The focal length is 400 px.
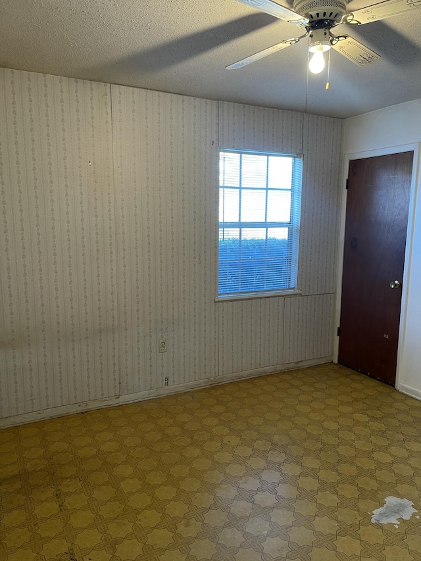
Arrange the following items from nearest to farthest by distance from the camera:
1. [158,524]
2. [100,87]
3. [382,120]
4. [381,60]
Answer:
[158,524]
[381,60]
[100,87]
[382,120]

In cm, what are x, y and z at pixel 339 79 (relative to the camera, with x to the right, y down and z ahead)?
(90, -141, 282)

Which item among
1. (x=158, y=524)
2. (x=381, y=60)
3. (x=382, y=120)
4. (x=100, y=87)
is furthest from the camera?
(x=382, y=120)

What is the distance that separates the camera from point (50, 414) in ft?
10.2

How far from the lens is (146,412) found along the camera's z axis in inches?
127

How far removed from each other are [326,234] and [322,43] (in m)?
2.61

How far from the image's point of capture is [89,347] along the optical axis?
10.5 feet

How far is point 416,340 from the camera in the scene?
3.51 m

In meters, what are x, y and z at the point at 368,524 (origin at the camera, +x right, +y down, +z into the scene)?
(0.80, 1.24, 2.04)

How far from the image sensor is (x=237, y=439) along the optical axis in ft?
9.28

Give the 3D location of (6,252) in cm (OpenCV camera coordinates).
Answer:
(-144, -19, 283)

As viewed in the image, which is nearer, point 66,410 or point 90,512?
point 90,512

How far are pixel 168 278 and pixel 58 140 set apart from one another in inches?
53.2

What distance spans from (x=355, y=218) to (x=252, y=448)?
2.48m

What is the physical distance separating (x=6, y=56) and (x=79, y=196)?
97cm

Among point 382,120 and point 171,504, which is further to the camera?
point 382,120

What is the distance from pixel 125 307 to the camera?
129 inches

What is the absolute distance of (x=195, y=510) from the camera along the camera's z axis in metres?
2.13

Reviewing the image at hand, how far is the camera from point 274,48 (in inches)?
70.0

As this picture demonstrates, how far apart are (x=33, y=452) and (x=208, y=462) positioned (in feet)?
3.78

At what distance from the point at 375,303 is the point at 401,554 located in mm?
2359

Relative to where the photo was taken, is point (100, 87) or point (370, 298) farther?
point (370, 298)

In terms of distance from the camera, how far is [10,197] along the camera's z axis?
2.79 m
